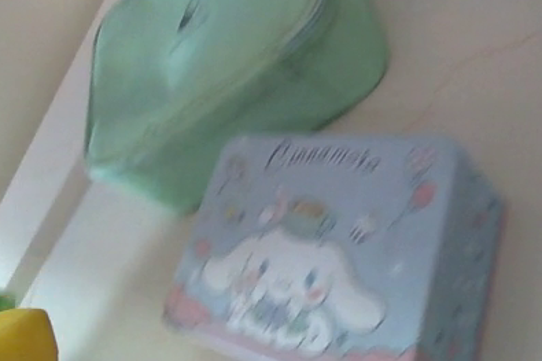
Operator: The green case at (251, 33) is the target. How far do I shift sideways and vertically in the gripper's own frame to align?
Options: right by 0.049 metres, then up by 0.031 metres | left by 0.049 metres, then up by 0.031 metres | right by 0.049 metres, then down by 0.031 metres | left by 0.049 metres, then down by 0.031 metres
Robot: left by 0.049 metres, then down by 0.031 metres
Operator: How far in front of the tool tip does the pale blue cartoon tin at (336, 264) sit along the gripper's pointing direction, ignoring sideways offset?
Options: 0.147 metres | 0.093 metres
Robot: 0.147 metres
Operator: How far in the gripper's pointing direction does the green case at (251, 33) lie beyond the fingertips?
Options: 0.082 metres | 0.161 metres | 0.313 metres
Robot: 0.313 metres
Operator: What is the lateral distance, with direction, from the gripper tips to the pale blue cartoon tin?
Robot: Right by 0.009 metres
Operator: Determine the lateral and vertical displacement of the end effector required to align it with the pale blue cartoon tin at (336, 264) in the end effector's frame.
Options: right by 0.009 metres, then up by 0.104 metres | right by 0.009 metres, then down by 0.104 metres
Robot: right by 0.009 metres, then down by 0.104 metres
